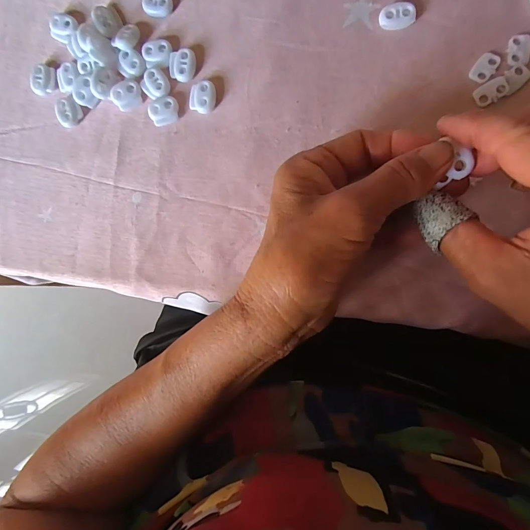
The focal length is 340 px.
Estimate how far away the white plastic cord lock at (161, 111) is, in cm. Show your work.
Endpoints: (147, 111), (178, 111)
Real size ≈ 2.2 cm
Size in the image = 178 − 147 = 31 px
Depth = focal length × real size ÷ size in the image = 340 × 2.2 ÷ 31 = 24.1 cm
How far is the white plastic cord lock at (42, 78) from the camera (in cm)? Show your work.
Endpoints: (42, 64), (42, 96)
Real size ≈ 2.5 cm
Size in the image = 96 − 64 = 32 px
Depth = focal length × real size ÷ size in the image = 340 × 2.5 ÷ 32 = 26.6 cm
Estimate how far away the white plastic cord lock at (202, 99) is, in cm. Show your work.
Endpoints: (203, 80), (203, 114)
Real size ≈ 2.4 cm
Size in the image = 114 − 80 = 34 px
Depth = focal length × real size ÷ size in the image = 340 × 2.4 ÷ 34 = 24.0 cm
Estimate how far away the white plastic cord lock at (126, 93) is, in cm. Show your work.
Endpoints: (126, 79), (126, 111)
Real size ≈ 2.4 cm
Size in the image = 111 − 79 = 32 px
Depth = focal length × real size ÷ size in the image = 340 × 2.4 ÷ 32 = 25.5 cm
